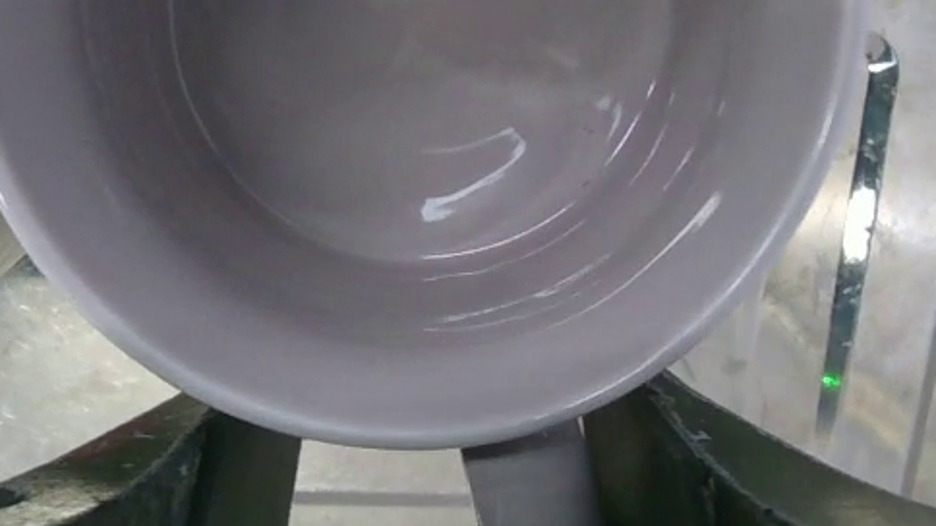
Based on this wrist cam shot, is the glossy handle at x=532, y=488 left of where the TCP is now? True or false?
false

